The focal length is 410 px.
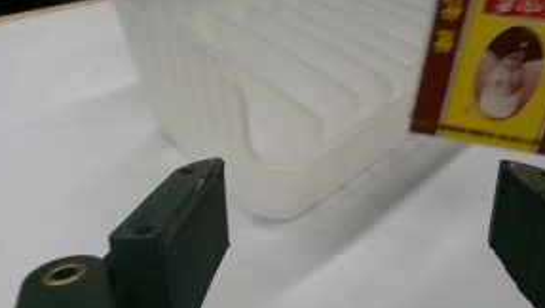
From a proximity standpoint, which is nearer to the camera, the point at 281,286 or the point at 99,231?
the point at 281,286

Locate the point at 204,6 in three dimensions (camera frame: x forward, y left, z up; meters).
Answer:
(0.270, 0.042, 0.093)

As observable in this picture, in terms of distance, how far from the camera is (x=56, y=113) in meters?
0.299

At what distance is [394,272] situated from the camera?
20.2 centimetres

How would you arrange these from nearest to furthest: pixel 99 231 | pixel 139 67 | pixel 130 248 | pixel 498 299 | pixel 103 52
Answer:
1. pixel 130 248
2. pixel 498 299
3. pixel 99 231
4. pixel 139 67
5. pixel 103 52

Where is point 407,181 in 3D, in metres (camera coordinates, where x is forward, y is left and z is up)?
(0.251, -0.085, -0.017)

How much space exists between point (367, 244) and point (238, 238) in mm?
69

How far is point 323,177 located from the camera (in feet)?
0.705

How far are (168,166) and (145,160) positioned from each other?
1.5cm

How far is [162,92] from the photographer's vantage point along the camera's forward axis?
23.8 cm

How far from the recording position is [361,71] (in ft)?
0.774

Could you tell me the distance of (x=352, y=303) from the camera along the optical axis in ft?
0.625

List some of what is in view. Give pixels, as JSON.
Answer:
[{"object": "box", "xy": [526, 37]}, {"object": "tray", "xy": [289, 69]}]

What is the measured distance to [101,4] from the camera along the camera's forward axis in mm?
436

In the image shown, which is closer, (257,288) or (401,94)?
(257,288)

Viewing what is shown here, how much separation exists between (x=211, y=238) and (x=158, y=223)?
0.070 feet

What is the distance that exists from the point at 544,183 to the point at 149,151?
0.232m

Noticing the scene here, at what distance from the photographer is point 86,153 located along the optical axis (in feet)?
0.882
